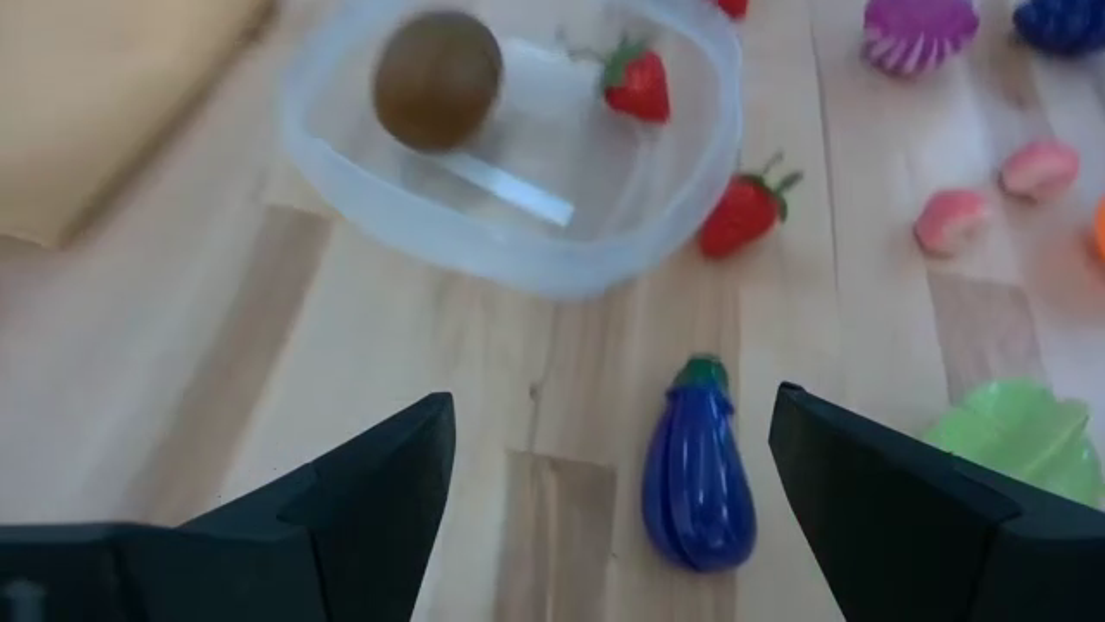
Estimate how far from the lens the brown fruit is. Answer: ~220 millimeters
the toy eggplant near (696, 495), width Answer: ~30 millimeters
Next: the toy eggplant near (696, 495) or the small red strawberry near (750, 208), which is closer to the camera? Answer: the toy eggplant
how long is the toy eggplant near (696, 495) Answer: ~59 millimeters
